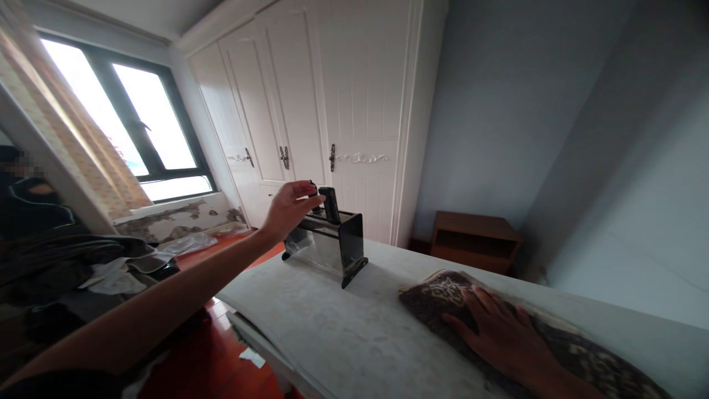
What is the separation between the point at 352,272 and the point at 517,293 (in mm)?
355

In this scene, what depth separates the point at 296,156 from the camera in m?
1.220

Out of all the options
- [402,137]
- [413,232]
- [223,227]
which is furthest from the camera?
[223,227]

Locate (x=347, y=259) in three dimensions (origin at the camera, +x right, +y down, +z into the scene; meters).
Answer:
(-0.009, 0.175, 0.383)

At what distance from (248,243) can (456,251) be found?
1405 mm

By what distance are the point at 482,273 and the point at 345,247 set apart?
1.141 ft

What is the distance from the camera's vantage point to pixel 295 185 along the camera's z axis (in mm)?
307

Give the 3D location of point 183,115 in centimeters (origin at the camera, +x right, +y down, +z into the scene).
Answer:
(-162.1, -108.2, 166.2)

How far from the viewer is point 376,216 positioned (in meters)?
1.107

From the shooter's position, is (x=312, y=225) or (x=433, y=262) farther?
(x=433, y=262)

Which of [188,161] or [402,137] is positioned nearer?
[402,137]

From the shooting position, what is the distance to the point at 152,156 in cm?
160.1

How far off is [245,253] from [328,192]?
0.580ft

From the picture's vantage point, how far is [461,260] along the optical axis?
1.253 m

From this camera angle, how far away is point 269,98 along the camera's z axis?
3.785 feet

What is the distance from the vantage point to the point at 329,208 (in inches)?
13.26

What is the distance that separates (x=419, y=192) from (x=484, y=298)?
125.7 centimetres

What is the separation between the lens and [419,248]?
1685mm

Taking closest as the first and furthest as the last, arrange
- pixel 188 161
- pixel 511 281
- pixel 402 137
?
pixel 511 281 → pixel 402 137 → pixel 188 161

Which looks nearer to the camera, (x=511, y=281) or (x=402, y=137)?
(x=511, y=281)

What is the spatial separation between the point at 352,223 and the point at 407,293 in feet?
0.722

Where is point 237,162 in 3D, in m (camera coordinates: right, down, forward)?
(-1.088, -0.486, 1.652)

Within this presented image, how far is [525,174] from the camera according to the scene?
1112 millimetres
